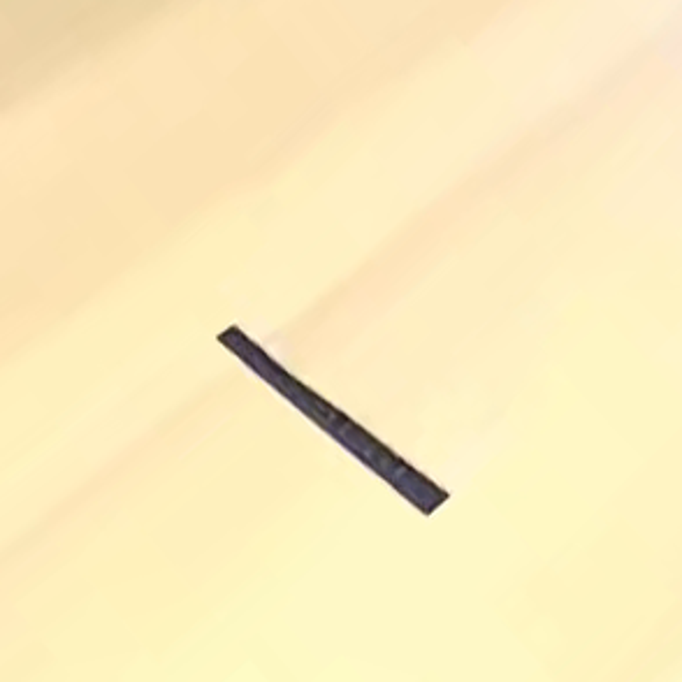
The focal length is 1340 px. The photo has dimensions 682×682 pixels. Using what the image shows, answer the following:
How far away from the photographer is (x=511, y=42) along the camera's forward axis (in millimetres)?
610

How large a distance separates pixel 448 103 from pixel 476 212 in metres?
0.053

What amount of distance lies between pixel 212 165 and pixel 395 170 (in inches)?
3.67

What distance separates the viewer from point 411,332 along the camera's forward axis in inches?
26.23

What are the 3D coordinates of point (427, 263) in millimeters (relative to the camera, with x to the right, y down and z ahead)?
(43, -38, 658)

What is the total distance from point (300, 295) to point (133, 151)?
109mm

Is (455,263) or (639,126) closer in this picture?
(639,126)

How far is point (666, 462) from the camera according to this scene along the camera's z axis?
24.29 inches

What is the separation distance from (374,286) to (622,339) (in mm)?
127

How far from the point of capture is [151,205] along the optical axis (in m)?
0.685

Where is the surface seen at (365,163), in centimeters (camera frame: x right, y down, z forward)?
(1.2, -8.6, 65.6)

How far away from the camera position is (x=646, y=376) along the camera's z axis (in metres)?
0.618

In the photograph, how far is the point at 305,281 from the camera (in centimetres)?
67.8

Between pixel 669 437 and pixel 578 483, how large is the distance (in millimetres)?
51

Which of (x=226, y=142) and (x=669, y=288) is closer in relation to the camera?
(x=669, y=288)

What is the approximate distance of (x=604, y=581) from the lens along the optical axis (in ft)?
2.075

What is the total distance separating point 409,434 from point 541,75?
18.8 cm

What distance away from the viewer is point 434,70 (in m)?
0.632

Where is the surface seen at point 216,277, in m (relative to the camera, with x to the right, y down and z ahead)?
(-0.062, -0.032, 0.686)

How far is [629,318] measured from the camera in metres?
0.617
